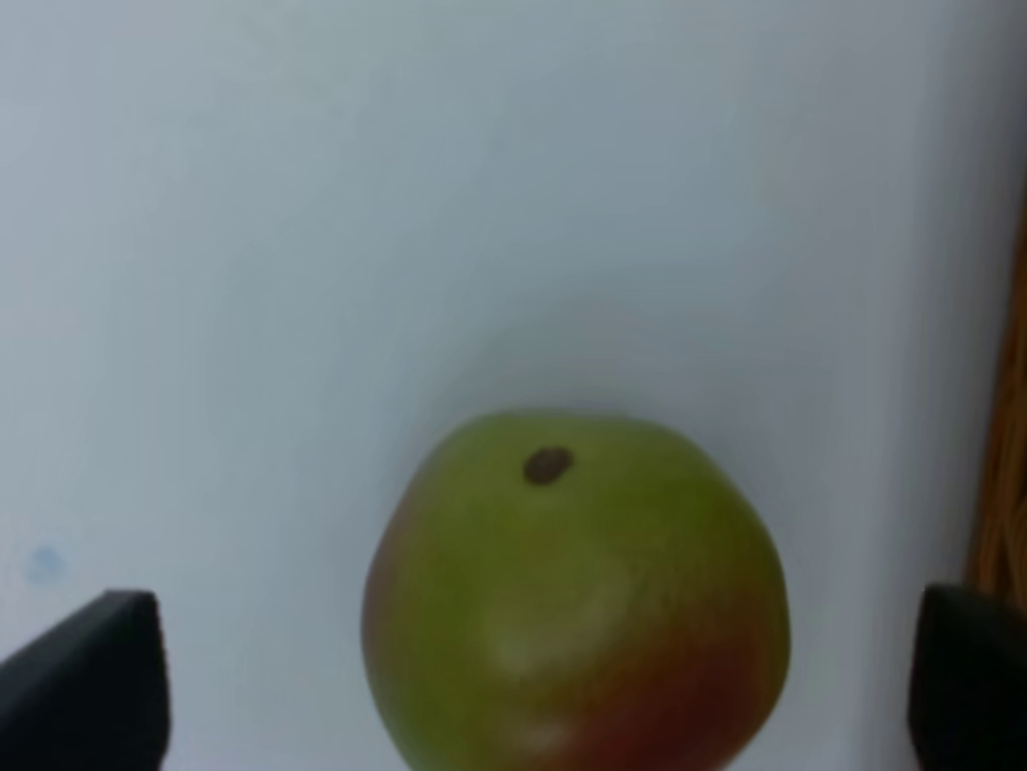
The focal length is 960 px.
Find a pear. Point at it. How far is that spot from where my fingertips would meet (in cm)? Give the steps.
Where the fingertips would meet: at (549, 641), depth ~ 12.0 cm
Pear: at (576, 593), depth ~ 14.0 cm
Forward = object depth - fingertip depth = 14.0 - 12.0 = 2.0 cm
Right of the fingertips ~ 0.5 cm
Down from the fingertips ~ -0.2 cm
Distance = sqrt(forward**2 + right**2 + down**2) = sqrt(2.0**2 + 0.5**2 + (-0.2)**2) = 2.1 cm
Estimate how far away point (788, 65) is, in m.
0.183
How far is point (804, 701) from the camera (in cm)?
23.6
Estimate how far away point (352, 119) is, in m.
0.172
